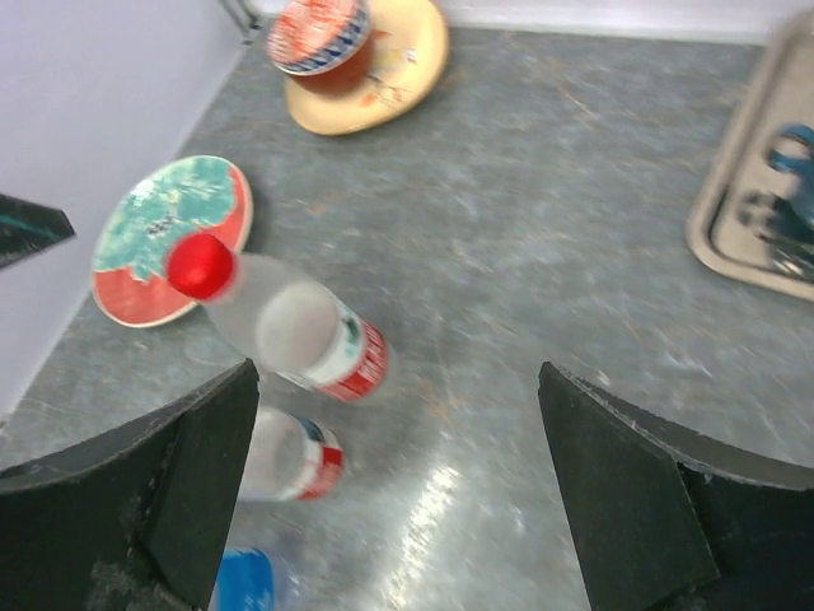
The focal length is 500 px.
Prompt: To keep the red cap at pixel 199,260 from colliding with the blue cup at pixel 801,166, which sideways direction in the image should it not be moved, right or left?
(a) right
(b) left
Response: a

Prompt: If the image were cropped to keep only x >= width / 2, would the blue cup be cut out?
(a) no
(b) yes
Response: a

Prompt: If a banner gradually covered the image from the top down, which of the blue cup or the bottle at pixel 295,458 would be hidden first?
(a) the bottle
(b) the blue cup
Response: b

